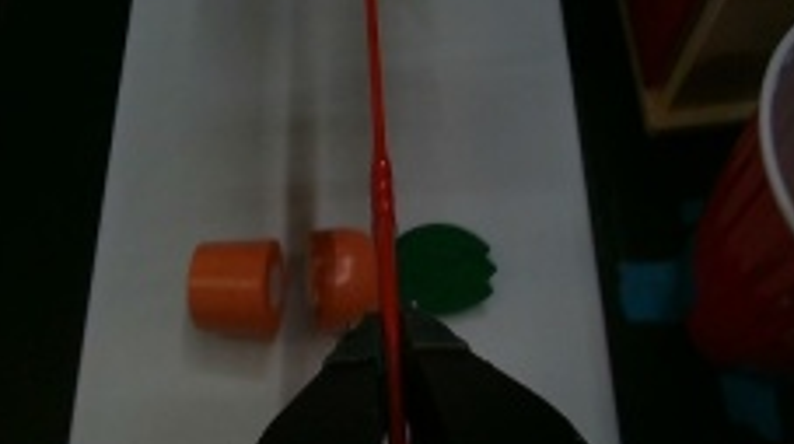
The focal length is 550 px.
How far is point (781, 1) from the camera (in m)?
0.220
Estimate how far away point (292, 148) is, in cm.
29.3
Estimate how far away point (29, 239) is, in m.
0.289
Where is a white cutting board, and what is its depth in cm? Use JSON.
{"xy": [243, 113], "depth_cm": 30.2}
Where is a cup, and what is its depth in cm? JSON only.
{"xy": [753, 239], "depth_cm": 18.9}
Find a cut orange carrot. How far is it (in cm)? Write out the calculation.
Position in the image: (232, 288)
Opposite edges: (190, 290), (281, 290)
Apparent span = 281 - 190 = 91 px
Physical span ≈ 4.0 cm
Distance from the camera = focal length × physical span / apparent span = 550 × 4.0 / 91 = 24.2 cm
